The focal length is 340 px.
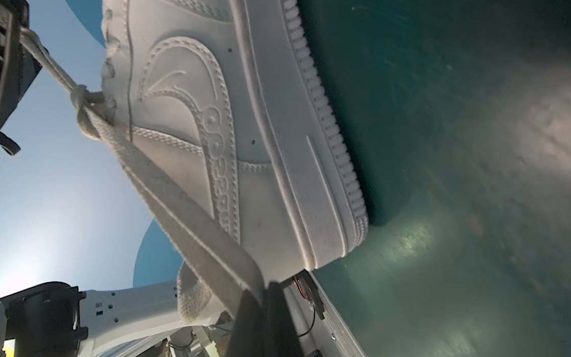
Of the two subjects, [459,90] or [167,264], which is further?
[167,264]

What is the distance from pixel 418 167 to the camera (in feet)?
0.423

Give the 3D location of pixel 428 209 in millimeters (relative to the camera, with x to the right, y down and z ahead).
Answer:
(52, 9, 137)

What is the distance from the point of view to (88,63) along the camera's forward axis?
66.2cm

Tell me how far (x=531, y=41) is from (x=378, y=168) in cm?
9.3

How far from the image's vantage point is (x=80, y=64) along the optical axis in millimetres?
658

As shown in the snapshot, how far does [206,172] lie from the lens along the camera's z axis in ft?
0.485

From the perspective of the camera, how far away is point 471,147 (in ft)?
0.327

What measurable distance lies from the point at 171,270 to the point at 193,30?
34.72 inches

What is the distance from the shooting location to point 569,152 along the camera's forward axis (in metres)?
0.076

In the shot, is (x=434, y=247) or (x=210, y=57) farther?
(x=434, y=247)

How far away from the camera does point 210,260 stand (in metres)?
0.109

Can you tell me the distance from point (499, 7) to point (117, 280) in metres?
0.966

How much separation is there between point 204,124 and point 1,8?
0.393 feet

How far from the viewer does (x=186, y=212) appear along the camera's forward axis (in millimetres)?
115

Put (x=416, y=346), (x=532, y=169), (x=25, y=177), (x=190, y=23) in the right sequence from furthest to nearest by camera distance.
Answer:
(x=25, y=177), (x=416, y=346), (x=190, y=23), (x=532, y=169)

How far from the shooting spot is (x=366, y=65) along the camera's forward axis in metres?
0.125

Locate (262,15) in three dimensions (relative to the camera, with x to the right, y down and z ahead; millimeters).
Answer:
(-9, -62, 131)

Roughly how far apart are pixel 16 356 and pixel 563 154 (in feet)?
1.712

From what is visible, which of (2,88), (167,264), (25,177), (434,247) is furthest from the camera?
(167,264)

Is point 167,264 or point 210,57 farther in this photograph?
point 167,264

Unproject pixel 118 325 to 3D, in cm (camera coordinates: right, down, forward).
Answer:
(-21.8, 17.2, 47.2)

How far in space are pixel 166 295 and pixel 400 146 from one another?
474mm
